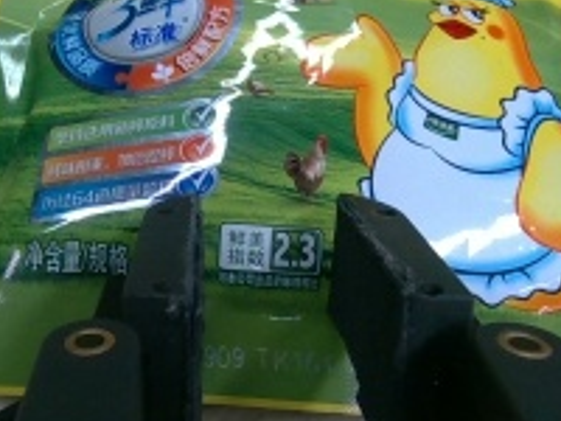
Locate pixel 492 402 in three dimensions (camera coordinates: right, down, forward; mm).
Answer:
(21, 19, 64)

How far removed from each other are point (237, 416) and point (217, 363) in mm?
31

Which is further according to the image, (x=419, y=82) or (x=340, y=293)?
(x=419, y=82)

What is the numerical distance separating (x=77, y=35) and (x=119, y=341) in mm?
72

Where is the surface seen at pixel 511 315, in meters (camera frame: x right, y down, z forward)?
(0.037, 0.017, 0.103)

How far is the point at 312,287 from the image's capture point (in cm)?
9.4

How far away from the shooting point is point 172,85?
103 mm

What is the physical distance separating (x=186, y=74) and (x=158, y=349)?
53mm

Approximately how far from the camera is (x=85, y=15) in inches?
4.62

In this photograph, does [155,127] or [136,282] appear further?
[155,127]

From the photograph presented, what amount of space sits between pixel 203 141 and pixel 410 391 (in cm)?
5.0

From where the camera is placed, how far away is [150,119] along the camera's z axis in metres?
0.10

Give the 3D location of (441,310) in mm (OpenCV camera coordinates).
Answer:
(18, 11, 71)

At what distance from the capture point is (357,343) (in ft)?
0.28

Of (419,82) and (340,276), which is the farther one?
(419,82)

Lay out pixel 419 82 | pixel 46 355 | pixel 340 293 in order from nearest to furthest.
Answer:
pixel 46 355 → pixel 340 293 → pixel 419 82

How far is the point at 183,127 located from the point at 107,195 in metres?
0.02

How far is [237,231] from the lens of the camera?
9.5cm

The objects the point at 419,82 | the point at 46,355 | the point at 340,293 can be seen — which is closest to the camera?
the point at 46,355

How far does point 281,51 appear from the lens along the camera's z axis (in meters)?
0.11

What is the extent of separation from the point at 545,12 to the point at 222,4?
77mm

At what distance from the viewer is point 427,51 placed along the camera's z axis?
0.388 feet

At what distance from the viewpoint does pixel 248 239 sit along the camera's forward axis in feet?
0.31
